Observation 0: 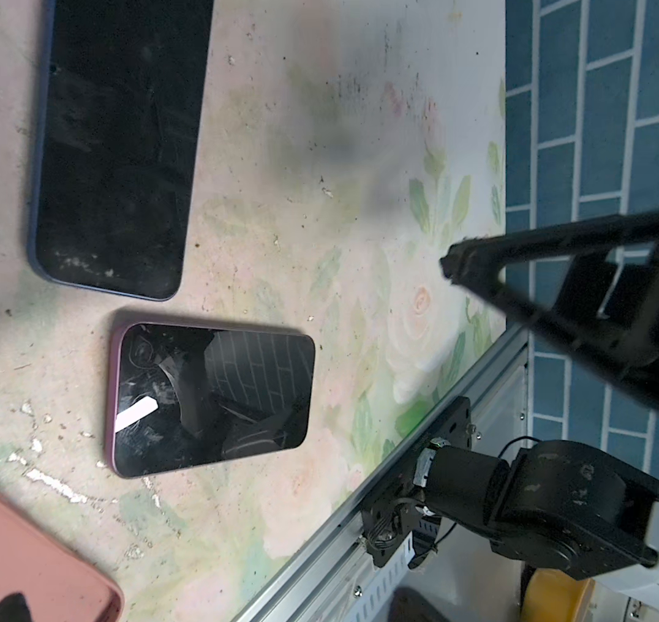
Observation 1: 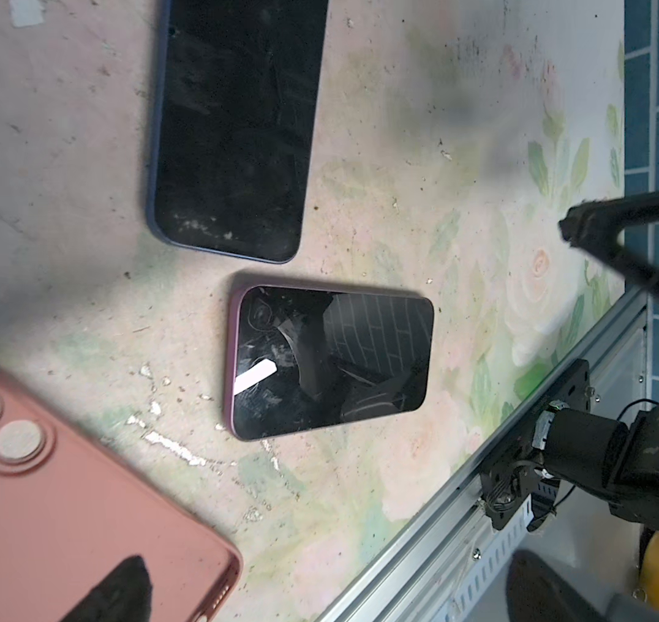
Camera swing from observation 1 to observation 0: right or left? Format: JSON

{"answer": "right"}

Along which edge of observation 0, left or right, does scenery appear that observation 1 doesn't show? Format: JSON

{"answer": "right"}

